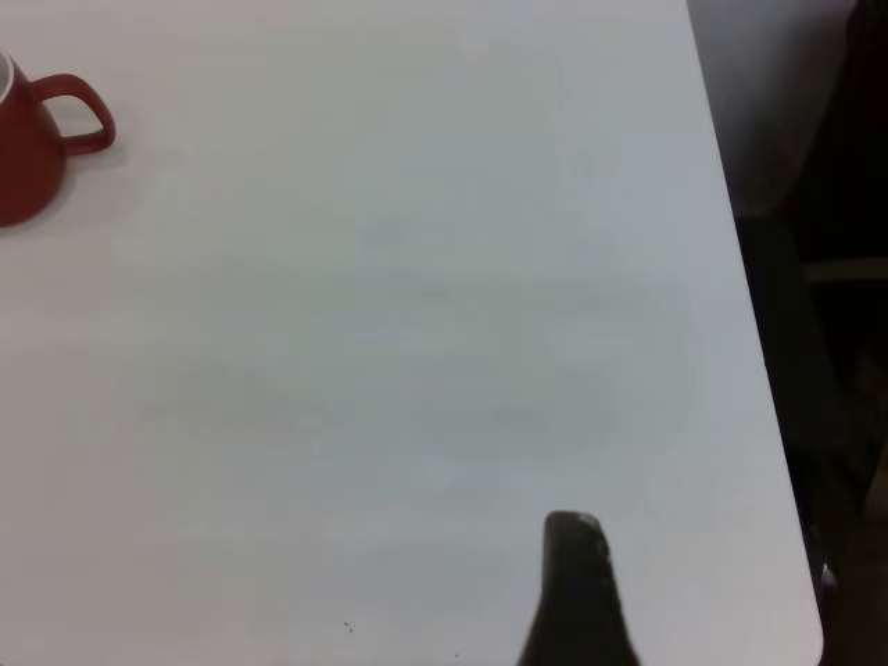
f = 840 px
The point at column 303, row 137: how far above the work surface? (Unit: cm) 0.0
